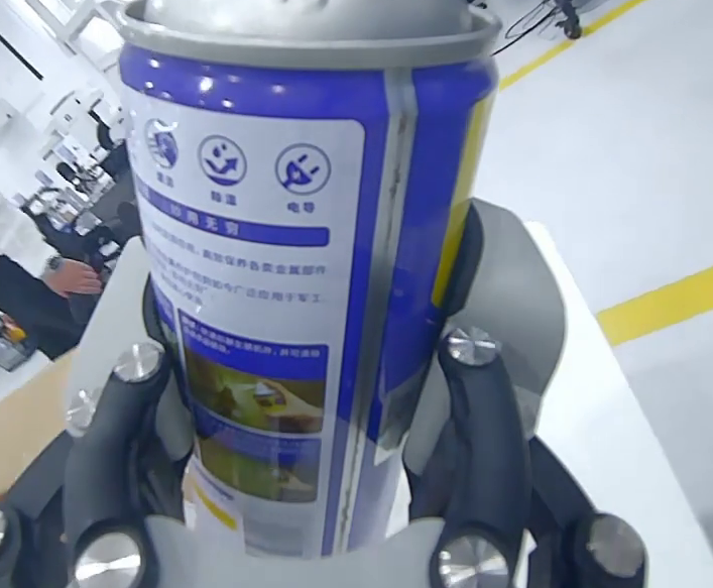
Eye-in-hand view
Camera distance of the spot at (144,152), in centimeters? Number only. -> 6.9
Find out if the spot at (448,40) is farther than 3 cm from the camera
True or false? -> True
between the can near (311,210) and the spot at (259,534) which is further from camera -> spot at (259,534)
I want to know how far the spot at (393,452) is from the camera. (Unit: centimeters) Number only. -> 10.6
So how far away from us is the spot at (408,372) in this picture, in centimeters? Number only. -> 9.4
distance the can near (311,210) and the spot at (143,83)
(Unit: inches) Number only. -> 1.1
